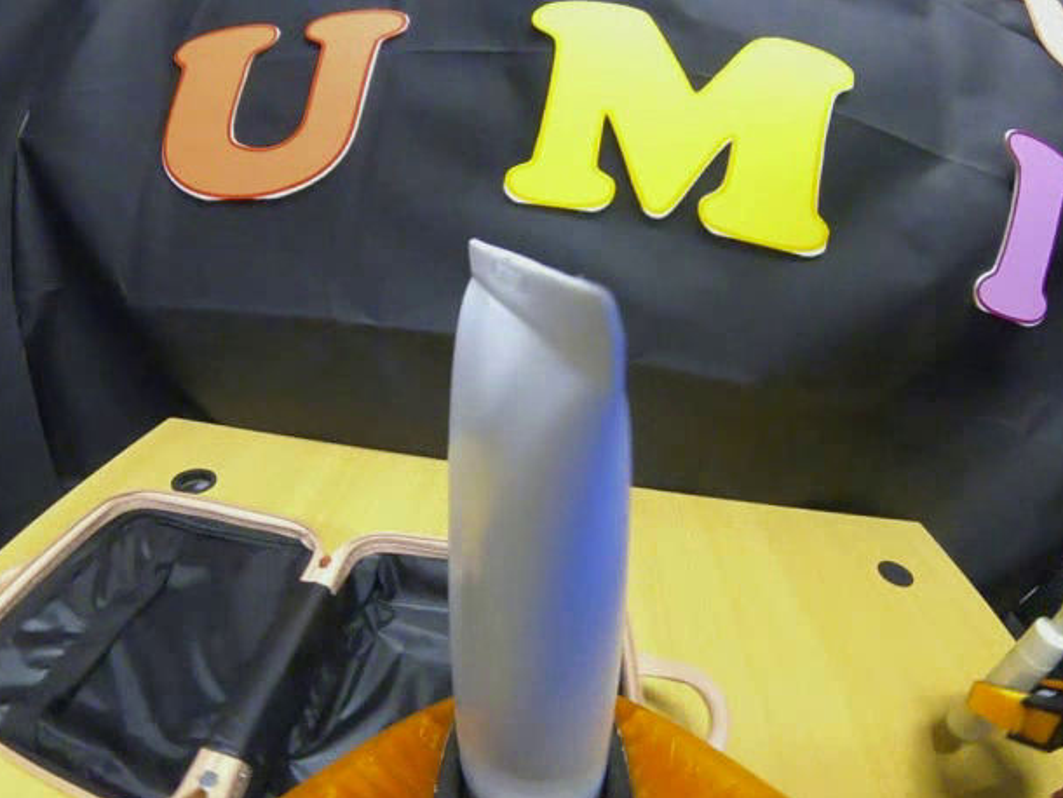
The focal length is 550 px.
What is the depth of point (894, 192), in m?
0.433
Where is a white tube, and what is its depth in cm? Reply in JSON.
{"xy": [541, 412], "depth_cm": 7.7}
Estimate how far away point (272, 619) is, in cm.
32.7
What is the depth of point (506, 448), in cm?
7.9
